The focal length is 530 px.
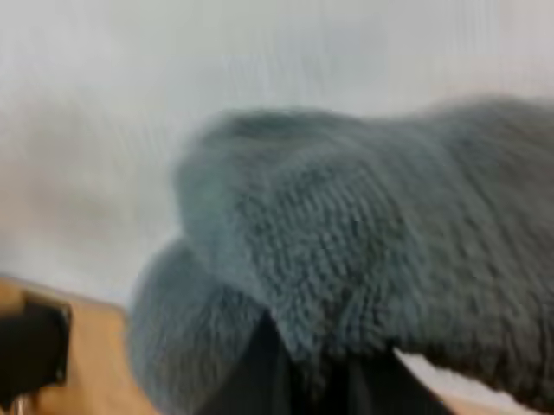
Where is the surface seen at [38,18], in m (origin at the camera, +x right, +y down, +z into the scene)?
(-0.269, -0.217, 0.583)

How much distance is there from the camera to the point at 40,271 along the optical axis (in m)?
0.583

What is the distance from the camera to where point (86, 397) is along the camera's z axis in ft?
1.828

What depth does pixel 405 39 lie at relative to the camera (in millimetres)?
402

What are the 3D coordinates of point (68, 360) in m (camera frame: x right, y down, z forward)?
(-0.228, 0.154, 0.566)

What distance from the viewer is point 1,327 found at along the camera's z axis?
54.2 centimetres

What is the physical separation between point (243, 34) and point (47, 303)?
355mm

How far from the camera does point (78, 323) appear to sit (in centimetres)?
55.8

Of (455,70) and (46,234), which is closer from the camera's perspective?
(455,70)

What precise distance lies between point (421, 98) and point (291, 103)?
108 millimetres

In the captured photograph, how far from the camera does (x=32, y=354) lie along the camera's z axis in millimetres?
548

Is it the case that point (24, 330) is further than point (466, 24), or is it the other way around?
point (24, 330)

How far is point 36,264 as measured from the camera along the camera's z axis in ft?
1.921

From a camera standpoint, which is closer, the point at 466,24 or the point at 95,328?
the point at 466,24

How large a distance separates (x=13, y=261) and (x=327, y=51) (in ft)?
1.397

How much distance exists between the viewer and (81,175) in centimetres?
55.2

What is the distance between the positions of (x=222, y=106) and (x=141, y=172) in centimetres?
11.1

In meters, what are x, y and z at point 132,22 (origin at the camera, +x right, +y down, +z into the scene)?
(-0.148, -0.190, 0.522)

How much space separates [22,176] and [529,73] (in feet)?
1.694

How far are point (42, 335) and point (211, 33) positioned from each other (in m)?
0.356

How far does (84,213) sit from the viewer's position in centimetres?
55.1
